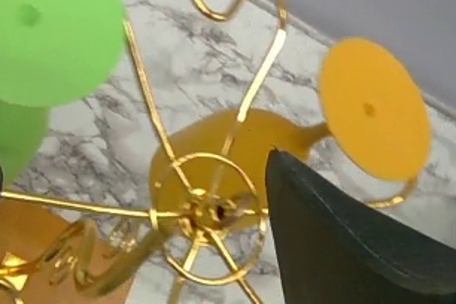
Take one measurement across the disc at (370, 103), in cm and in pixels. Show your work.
Physical size: about 7.3 cm
Edge pixels: (334, 47), (415, 174)
Size in the image = sqrt((415 - 334)^2 + (174 - 47)^2) = 151 px
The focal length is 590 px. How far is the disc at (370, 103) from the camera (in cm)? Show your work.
Depth = focal length * physical size / size in the image = 590 * 7.3 / 151 = 28.5 cm
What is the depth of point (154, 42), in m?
0.667
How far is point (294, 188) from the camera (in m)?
0.120
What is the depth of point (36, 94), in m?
0.206
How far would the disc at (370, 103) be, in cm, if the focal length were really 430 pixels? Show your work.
Depth = focal length * physical size / size in the image = 430 * 7.3 / 151 = 20.8 cm
